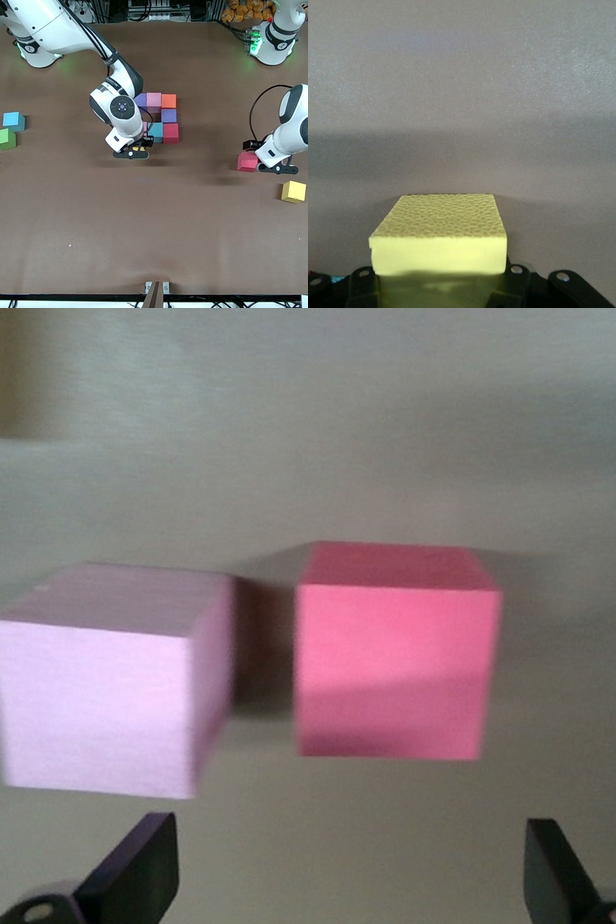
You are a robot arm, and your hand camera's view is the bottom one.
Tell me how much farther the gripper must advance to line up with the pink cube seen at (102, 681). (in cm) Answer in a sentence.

Along where the gripper points, the separation between its tips and the pink cube seen at (102, 681) is 1.8 cm.

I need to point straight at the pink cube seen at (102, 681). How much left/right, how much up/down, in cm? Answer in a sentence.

Before approaching the pink cube seen at (102, 681), the arm must first move 7.7 cm to the left and 4.3 cm up.

